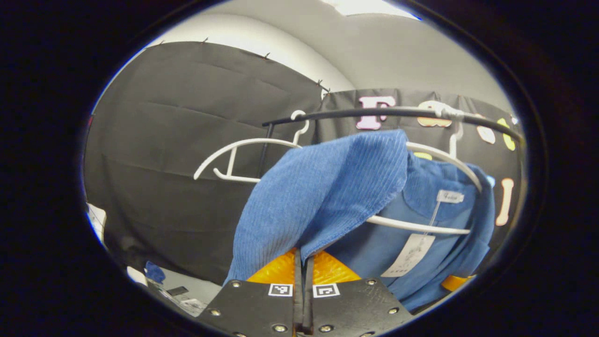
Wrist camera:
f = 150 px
### Estimate how far from the lens the black rail at <374, 112> is. No need to be exact. Write numbers in words.
Nine inches.

### I need the actual distance from the black rail at <374, 112> to the surface at <268, 75>, not the on-screen one. No need to be exact. Write numbers in words.
Forty inches.

### Does the blue corduroy jacket at <327, 196> appear deeper in the image than the surface at <183, 209>?
No.

### From where this photo was taken, how far away is the surface at <203, 136>? No need to be exact. Write numbers in words.
Twenty-six inches.

### Say the depth of the surface at <212, 72>. No need to be exact. Write numbers in words.
Twenty-four inches.

